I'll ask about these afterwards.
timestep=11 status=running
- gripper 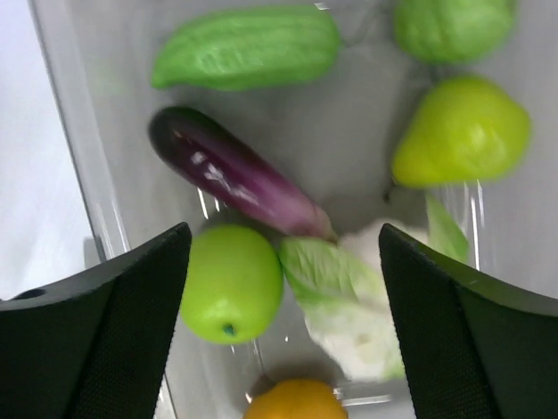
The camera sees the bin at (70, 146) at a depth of 27.8cm.
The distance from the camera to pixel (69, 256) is 29.6cm.
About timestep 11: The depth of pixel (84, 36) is 26.1cm.
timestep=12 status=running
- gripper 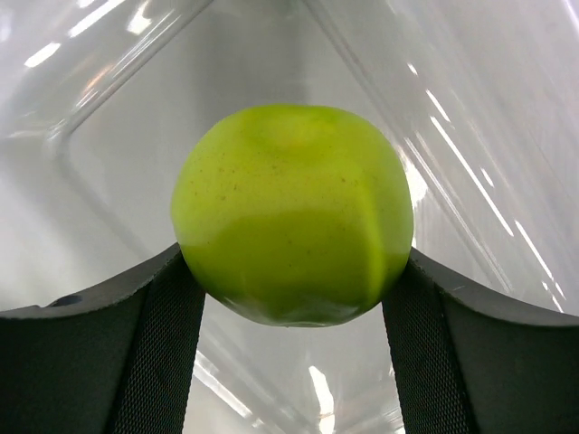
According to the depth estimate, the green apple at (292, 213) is 8.8cm from the camera.
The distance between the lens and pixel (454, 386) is 7.8cm.
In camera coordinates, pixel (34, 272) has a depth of 24.0cm.
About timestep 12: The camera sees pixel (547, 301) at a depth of 23.3cm.
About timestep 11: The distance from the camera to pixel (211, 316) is 22.7cm.
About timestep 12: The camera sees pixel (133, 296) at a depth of 8.3cm.
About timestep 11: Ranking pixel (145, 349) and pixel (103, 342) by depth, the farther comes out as pixel (145, 349).
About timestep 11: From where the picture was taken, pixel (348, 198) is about 28.6cm away.
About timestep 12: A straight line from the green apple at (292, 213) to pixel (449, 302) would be 4.2cm long.
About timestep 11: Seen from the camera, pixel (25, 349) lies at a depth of 6.2cm.
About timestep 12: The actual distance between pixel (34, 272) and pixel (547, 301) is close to 35.1cm.
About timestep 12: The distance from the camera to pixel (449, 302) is 8.1cm.
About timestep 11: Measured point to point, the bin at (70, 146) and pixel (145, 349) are 23.2cm apart.
